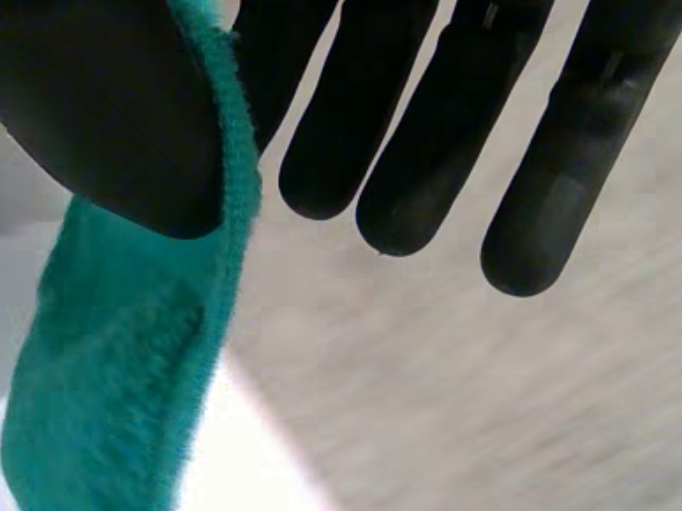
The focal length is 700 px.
the spot at pixel (566, 272) distance from viewpoint - 592 millimetres
the spot at pixel (378, 385) camera range - 626 millimetres
the spot at pixel (478, 385) range from camera - 615 millimetres
the spot at pixel (568, 411) camera depth - 609 millimetres
the spot at pixel (478, 385) to the spot at pixel (540, 348) dist - 62 millimetres
